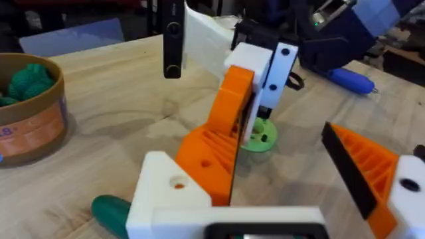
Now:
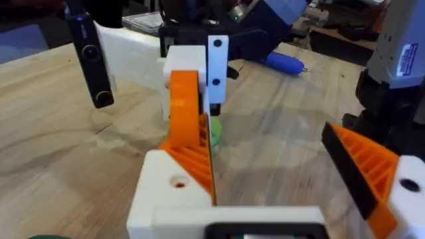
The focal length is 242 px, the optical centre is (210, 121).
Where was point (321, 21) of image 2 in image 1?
[399, 42]
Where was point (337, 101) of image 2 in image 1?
[409, 129]
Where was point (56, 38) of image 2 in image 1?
[131, 33]
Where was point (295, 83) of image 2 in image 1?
[362, 104]
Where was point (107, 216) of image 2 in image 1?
hidden
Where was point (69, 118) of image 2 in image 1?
[140, 102]
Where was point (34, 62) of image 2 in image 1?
[117, 50]
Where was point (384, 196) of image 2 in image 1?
on the gripper
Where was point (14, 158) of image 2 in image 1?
[94, 128]
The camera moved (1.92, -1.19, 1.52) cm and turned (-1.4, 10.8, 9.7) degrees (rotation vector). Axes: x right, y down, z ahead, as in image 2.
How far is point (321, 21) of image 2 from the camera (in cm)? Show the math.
In image 1: (399, 42)
Lens distortion: small
With the camera's turn undone = (399, 42) rotated by (1.4, -10.8, -9.7) degrees = (322, 20)
Shift in x = 322 - 321 = 1 px, too small to triangulate
Depth ~ 176.2 cm
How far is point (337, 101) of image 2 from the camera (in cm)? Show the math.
In image 1: (409, 129)
Lens distortion: small
With the camera's turn undone = (409, 129) rotated by (1.4, -10.8, -9.7) degrees = (341, 96)
Shift in y = 96 - 101 = -5 px, too small to triangulate
Depth ~ 61.3 cm
